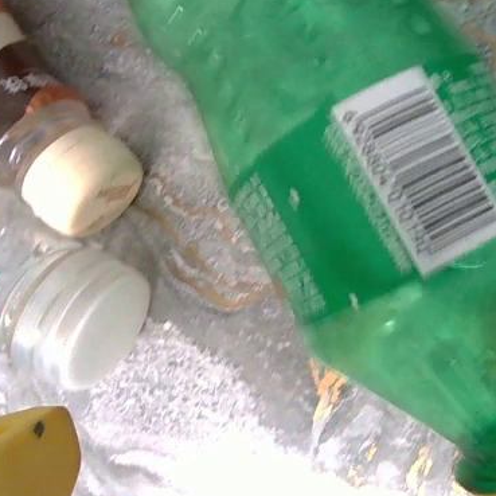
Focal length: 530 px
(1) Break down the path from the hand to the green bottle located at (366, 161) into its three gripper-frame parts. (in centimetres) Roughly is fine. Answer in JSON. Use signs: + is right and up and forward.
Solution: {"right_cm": 1, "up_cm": 4, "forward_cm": 1}
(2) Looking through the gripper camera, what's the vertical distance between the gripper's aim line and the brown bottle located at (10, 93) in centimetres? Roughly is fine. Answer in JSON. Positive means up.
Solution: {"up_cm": 4}
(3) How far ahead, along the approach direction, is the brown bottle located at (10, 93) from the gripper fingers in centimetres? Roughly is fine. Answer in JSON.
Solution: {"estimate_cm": 8}
